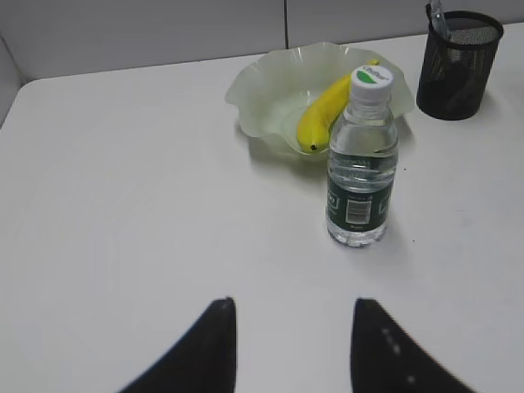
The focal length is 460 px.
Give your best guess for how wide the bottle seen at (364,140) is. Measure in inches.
2.1 inches
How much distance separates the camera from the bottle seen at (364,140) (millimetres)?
349 millimetres
